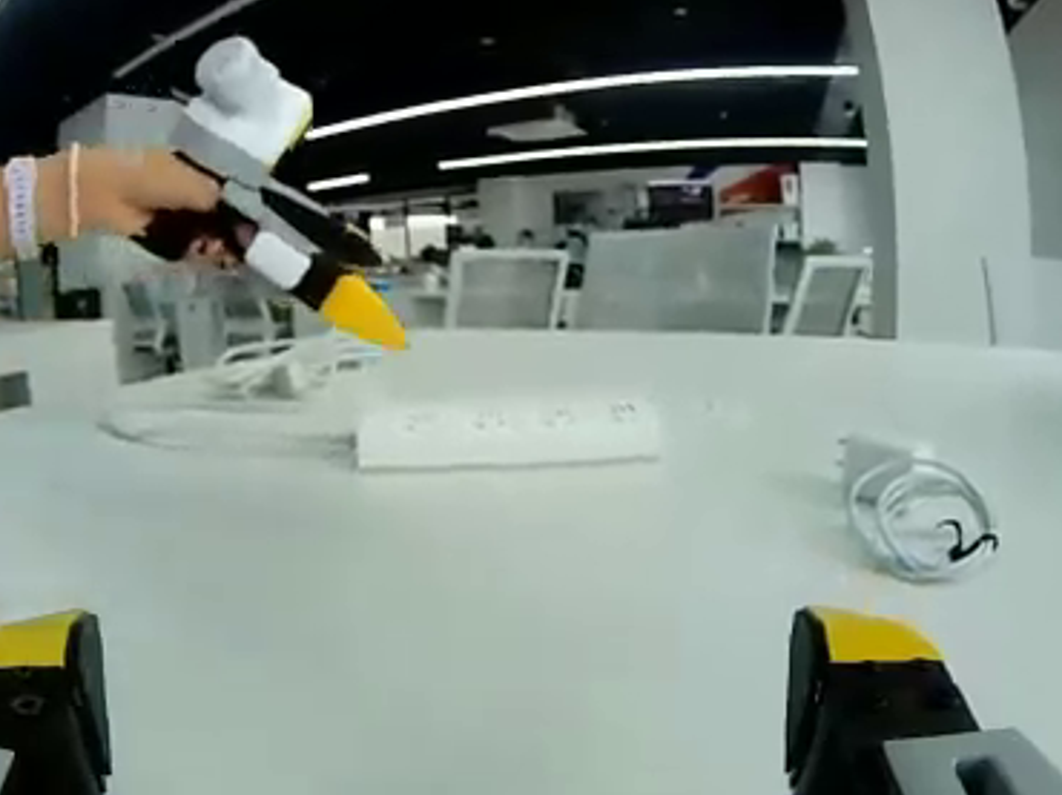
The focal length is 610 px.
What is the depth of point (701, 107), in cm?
430.6
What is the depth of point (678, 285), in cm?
119.8
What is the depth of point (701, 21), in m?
3.351
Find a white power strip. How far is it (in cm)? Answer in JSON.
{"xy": [549, 431], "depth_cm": 39.1}
